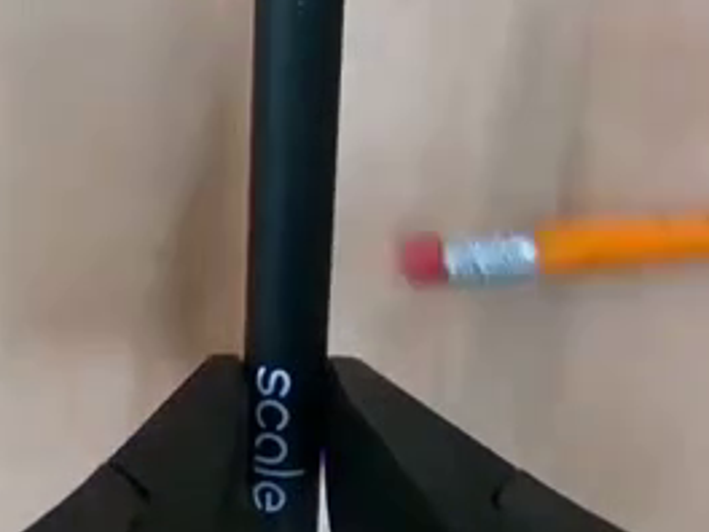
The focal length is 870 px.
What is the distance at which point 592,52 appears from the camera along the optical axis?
0.143 m

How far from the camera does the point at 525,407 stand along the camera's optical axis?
153mm

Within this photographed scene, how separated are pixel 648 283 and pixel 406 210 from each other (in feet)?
0.143

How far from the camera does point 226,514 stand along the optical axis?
0.070 m

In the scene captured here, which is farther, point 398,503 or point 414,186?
point 414,186

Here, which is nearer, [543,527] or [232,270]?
[543,527]

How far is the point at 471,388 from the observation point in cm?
15.0

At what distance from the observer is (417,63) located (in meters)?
0.137

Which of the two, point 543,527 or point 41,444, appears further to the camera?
point 41,444

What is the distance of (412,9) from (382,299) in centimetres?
4.6

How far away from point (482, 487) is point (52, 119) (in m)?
0.086

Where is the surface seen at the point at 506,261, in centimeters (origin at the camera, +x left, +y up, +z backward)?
(-2.3, 0.1, -14.2)

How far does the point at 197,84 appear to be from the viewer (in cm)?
13.0

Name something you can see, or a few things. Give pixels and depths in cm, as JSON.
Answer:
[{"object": "black pen", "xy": [288, 135], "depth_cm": 9.2}, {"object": "printed word", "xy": [275, 404], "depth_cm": 9.7}]

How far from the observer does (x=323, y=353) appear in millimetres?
100

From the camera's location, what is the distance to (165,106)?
0.130 metres

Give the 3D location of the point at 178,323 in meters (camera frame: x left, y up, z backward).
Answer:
(0.028, -0.009, -0.137)
